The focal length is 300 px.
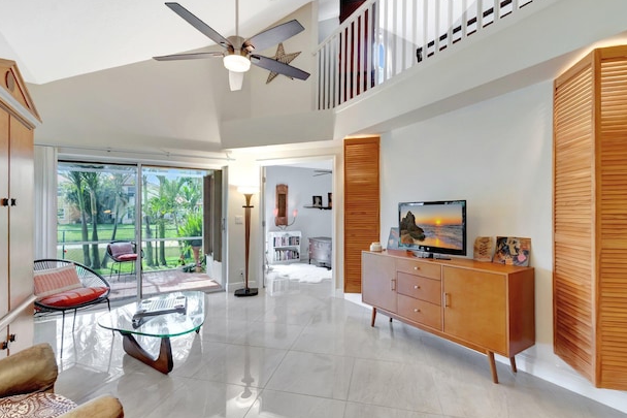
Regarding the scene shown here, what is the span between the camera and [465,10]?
2.54 metres

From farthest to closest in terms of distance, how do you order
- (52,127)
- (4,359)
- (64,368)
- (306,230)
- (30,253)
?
(306,230) > (52,127) > (64,368) > (30,253) > (4,359)

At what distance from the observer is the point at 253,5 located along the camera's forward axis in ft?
13.5

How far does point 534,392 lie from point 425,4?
3.49m

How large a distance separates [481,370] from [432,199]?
1.79 m

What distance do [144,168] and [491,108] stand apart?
15.6ft

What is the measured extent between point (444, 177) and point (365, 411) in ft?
8.27

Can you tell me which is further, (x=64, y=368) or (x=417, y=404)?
(x=64, y=368)

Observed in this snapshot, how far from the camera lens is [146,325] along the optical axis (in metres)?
2.63

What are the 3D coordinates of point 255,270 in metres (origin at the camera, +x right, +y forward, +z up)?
(-1.06, 5.44, -1.12)

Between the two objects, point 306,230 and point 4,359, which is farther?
point 306,230

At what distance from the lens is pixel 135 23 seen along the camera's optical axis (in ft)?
9.24

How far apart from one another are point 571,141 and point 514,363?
193 centimetres

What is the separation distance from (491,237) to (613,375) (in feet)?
4.30

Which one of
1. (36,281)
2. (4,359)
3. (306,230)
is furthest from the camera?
(306,230)

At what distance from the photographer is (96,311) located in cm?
413

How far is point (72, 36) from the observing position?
2655mm

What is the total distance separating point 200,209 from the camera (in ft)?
18.7

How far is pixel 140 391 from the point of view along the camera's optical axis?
2361 mm

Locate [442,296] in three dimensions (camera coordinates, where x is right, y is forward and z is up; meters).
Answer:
(1.24, 2.92, -0.84)

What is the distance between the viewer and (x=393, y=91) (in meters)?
3.37

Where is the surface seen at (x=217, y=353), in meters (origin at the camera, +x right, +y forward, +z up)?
(-0.96, 3.00, -1.44)

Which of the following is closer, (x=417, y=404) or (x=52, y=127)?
(x=417, y=404)
